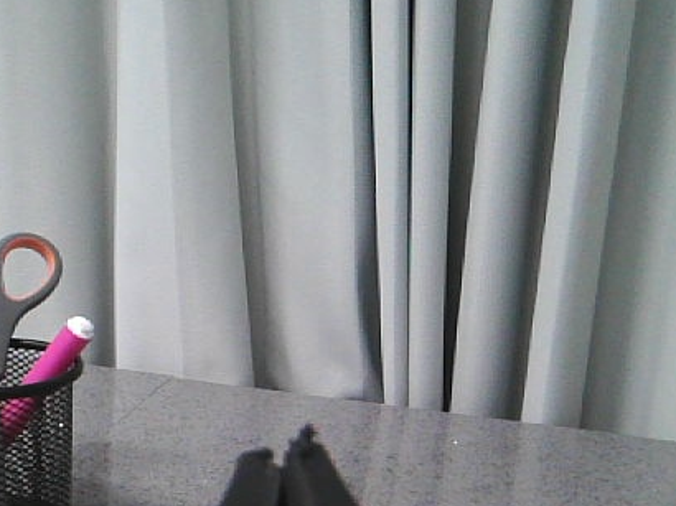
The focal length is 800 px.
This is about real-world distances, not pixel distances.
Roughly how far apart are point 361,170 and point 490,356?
0.637ft

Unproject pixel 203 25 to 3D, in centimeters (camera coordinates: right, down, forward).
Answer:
(-11.0, -18.5, 66.2)

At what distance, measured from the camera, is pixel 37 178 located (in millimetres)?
702

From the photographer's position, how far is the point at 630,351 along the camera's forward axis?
690 mm

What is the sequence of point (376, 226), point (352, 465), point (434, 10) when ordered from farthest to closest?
1. point (376, 226)
2. point (434, 10)
3. point (352, 465)

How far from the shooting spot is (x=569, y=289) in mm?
666

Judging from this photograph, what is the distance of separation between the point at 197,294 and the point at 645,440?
0.380 meters

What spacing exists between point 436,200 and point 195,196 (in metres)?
0.201

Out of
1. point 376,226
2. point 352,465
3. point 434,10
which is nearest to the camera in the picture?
point 352,465

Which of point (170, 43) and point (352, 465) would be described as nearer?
point (352, 465)

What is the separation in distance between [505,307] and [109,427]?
341 millimetres

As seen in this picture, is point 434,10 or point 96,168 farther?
point 96,168

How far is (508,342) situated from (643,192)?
0.162 m

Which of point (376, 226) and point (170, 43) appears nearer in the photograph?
point (170, 43)

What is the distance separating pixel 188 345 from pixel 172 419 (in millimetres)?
107

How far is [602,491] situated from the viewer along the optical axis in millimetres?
540

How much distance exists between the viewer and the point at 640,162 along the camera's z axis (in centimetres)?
66.8

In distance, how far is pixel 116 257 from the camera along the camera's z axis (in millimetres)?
713

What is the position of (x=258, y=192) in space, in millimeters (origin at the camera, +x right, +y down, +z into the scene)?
(-71, -54, 716)

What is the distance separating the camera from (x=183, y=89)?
0.658 meters

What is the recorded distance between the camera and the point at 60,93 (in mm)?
698

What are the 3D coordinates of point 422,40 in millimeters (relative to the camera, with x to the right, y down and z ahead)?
(67, -168, 656)

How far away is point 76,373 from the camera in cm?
40.1
